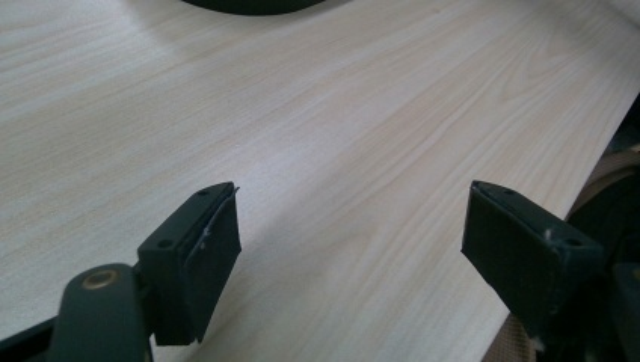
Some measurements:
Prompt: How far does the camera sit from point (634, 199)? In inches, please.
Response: About 10.7 in

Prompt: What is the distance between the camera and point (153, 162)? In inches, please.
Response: About 5.4 in

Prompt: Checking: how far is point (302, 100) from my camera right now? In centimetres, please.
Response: About 17.1 cm

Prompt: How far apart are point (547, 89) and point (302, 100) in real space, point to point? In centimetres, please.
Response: About 18.5 cm

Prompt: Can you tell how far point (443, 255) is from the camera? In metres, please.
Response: About 0.155 m

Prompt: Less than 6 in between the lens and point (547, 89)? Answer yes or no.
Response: No

